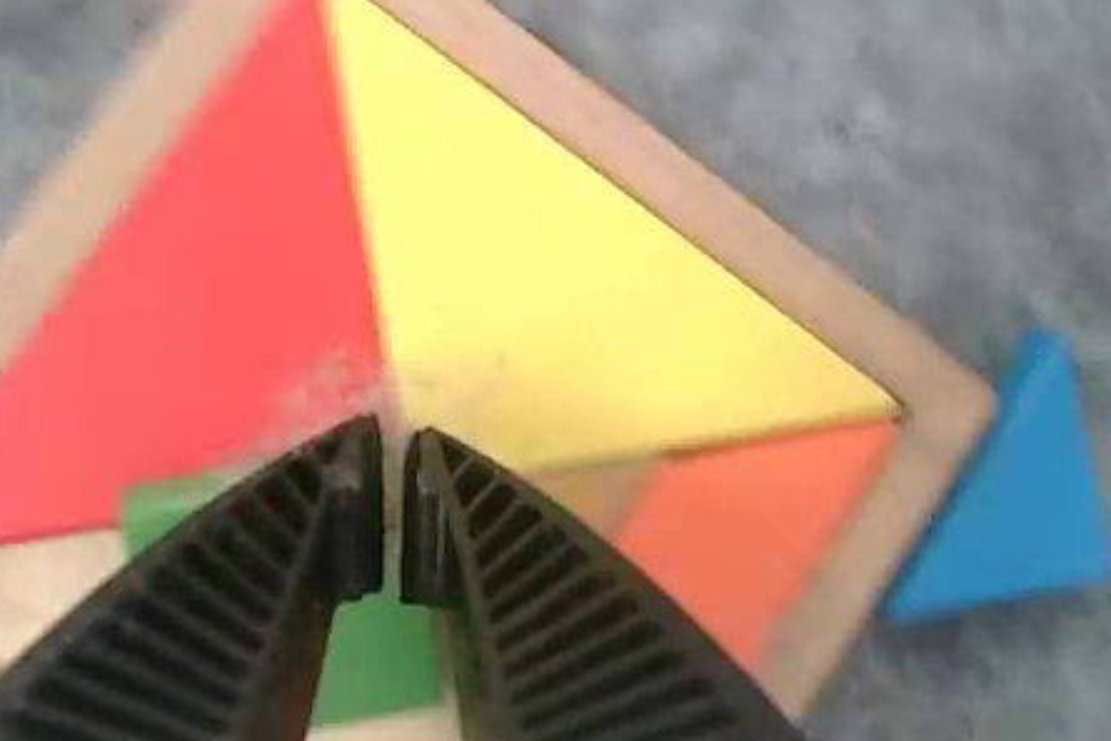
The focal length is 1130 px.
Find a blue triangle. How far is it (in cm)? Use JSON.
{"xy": [1017, 487], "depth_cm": 16.5}
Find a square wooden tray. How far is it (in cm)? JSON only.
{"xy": [43, 238], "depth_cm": 15.1}
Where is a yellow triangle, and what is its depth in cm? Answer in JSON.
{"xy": [567, 275], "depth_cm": 15.8}
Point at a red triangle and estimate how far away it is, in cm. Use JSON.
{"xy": [181, 325], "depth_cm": 15.2}
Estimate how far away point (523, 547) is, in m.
0.106
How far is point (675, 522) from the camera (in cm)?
15.7
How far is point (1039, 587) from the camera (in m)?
0.165
